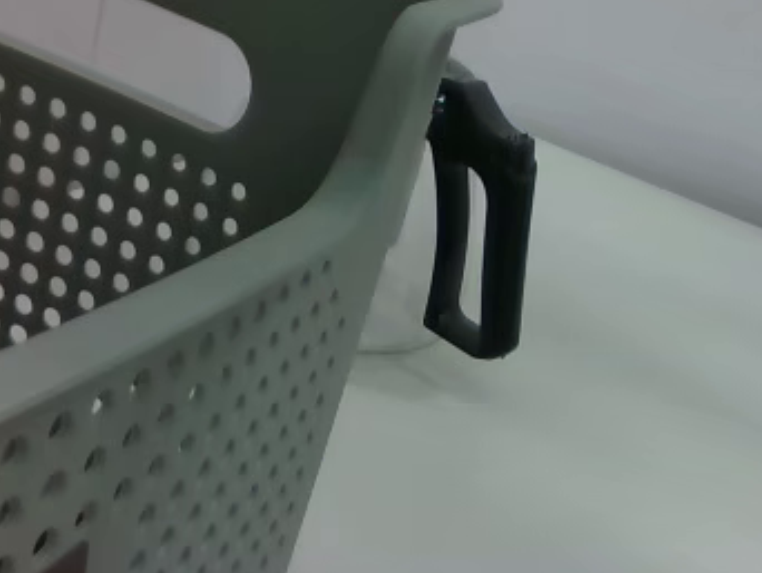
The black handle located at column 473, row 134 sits 51.7 cm from the camera.
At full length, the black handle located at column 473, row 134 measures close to 10.8 cm.
